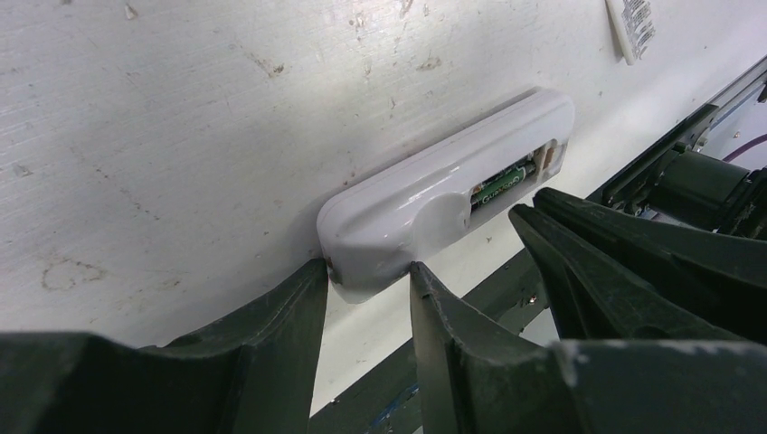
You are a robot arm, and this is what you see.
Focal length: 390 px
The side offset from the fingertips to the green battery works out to 57 mm right.
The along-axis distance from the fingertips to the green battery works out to 38 mm.
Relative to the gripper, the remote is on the right.
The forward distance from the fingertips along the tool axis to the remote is 12 mm.
